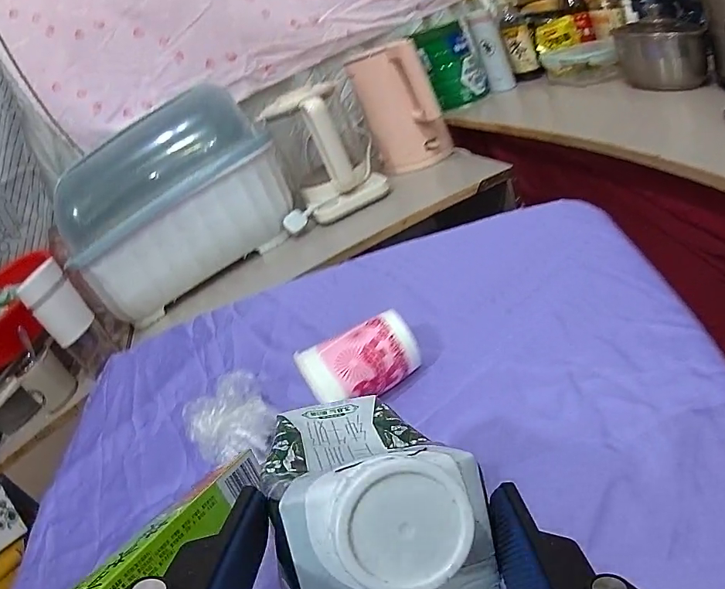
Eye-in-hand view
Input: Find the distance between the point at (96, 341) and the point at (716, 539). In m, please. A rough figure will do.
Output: About 0.82 meters
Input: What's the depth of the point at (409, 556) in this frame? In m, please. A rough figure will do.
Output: About 0.09 meters
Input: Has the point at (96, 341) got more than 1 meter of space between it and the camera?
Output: No
